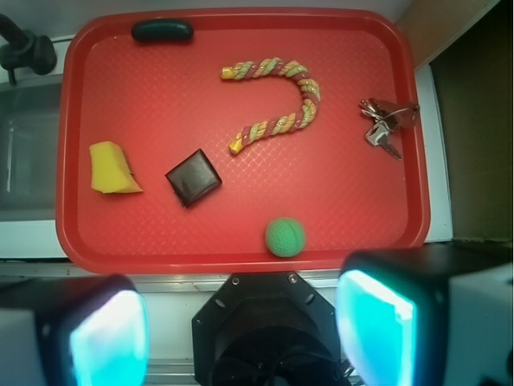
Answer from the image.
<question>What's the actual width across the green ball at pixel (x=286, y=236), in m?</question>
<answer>around 0.039 m</answer>
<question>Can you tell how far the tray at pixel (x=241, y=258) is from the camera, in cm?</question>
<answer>around 28.0 cm</answer>
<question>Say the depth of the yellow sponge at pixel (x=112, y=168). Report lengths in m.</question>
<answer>around 0.272 m</answer>
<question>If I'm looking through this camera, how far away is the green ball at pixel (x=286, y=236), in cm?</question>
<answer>around 25.2 cm</answer>
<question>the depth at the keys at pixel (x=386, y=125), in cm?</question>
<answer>around 29.7 cm</answer>
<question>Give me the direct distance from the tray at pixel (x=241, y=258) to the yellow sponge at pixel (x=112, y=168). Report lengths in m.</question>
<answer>around 0.165 m</answer>
